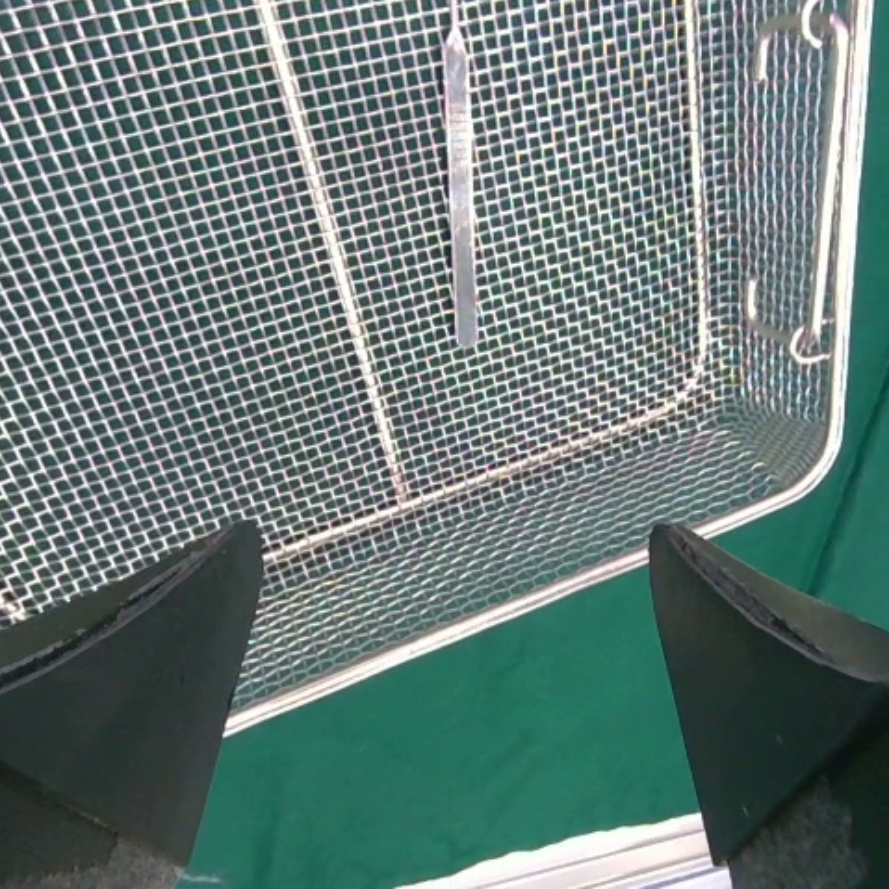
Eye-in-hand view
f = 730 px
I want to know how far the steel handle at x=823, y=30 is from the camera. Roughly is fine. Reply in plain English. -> Approximately 23 cm.
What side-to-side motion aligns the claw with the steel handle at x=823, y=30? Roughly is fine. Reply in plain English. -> From here, 11 cm to the right.
